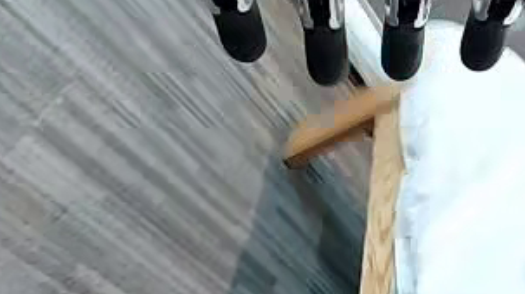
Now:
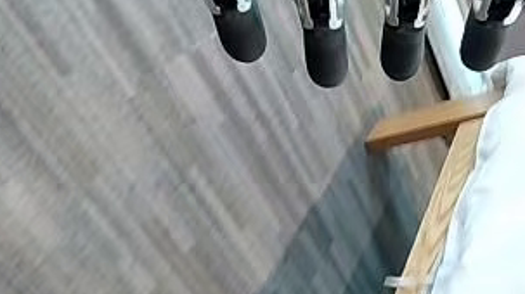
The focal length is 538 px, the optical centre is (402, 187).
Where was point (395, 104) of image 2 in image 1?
[308, 108]
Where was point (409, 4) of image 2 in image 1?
on the gripper
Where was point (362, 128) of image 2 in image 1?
[276, 144]
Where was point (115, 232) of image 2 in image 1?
out of view
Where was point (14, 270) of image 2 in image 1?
out of view
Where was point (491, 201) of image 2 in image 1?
[433, 209]
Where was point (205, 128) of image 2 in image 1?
[80, 213]
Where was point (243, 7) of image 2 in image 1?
on the gripper
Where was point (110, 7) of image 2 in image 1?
out of view
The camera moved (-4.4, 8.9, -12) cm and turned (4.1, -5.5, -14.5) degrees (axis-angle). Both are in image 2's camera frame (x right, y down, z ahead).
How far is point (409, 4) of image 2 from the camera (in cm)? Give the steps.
Match in image 1: it moves with the camera, so can't triangulate
Depth by eye ≈ 15.6 cm
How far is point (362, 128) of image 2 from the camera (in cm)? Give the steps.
Match in image 1: (276, 144)
Lens distortion: small
Corrected for the turn = (276, 144) rotated by (-4.1, 5.5, 14.5) degrees = (339, 160)
Parallax in y = 160 - 128 = 32 px
Pixels from centre = 160 - 187 = -27 px
Depth = (focal length · move down - pixels from centre · move ahead) / parallax = (538 · 8.9 - (-27) · (-12)) / 32 = (4788.2 - 324) / 32 = 4464.2 / 32 = 139.5 cm
